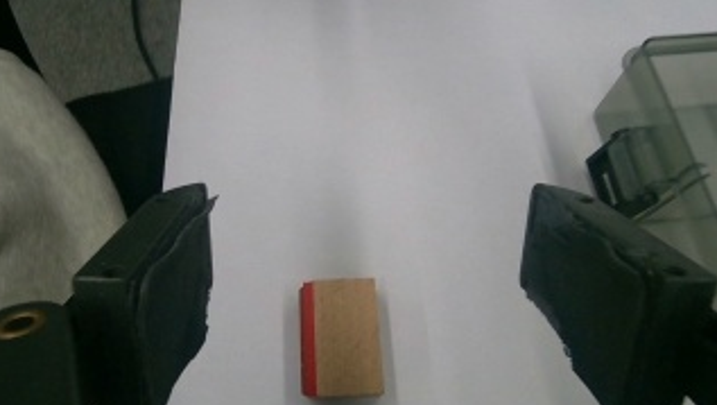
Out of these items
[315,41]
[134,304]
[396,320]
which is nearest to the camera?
[134,304]

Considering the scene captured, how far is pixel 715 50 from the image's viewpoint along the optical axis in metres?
0.170

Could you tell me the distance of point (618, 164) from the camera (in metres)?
0.167

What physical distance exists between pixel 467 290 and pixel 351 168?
0.204ft

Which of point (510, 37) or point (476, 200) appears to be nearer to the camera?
point (476, 200)

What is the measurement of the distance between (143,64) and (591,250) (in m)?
1.065

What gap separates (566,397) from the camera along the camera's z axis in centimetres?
16.2

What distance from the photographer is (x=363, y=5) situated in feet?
0.739

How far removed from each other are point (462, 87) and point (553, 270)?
12.9 centimetres

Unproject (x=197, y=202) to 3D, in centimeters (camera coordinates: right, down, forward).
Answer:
(-3.0, 0.0, 9.0)

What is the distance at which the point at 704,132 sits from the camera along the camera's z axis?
199 millimetres

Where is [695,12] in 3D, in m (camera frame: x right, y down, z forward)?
(0.150, -0.085, 0.225)

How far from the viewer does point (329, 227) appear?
18.3 centimetres

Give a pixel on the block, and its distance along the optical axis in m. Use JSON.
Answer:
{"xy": [344, 340], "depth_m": 0.152}

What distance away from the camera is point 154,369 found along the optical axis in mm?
70

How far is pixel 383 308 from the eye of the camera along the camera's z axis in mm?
172

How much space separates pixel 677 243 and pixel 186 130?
0.179 metres

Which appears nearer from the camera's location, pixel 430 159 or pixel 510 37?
pixel 430 159
